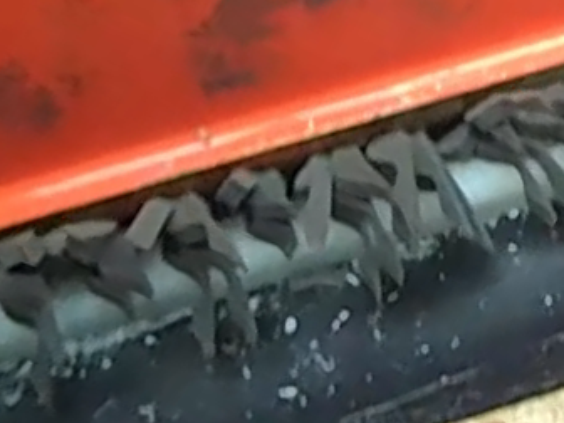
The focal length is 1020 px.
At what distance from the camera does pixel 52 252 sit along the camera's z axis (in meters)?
0.655

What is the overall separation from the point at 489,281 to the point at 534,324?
0.048 m

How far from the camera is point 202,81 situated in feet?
2.111

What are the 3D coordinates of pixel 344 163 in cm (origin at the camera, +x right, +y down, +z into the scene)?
(4.2, -3.1, 67.9)

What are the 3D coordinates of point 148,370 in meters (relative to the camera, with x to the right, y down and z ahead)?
(-0.082, 0.103, 0.704)

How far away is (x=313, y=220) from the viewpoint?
25.07 inches

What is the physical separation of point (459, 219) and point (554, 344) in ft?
0.327

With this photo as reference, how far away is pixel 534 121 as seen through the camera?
26.16 inches

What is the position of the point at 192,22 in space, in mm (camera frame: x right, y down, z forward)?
(-48, -107, 606)

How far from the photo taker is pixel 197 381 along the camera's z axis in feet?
2.242

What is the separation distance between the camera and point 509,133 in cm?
65.8

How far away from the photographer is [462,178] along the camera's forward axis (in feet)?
2.273

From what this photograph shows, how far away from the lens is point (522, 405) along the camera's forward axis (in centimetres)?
60.1

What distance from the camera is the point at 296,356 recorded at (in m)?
0.673

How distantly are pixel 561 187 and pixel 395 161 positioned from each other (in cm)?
11.5
